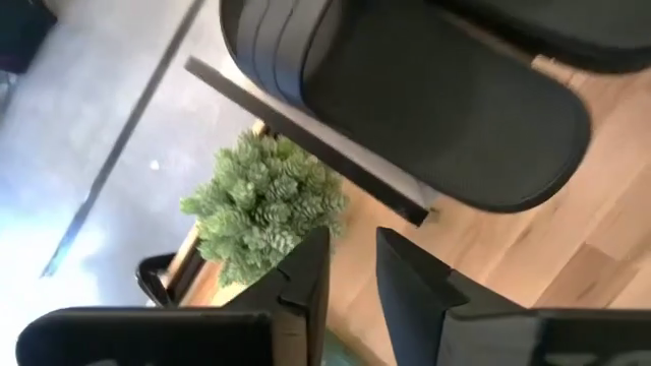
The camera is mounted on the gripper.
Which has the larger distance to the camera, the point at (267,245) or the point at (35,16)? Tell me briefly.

The point at (35,16).

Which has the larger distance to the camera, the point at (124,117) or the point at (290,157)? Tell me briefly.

The point at (124,117).

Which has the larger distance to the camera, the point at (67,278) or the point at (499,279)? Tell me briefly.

The point at (67,278).

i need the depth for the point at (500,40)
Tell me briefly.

About 17.7 cm.

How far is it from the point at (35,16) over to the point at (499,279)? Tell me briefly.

Best guess: 294.4 cm.

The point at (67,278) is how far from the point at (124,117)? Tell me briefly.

About 99.3 cm, straight-line.

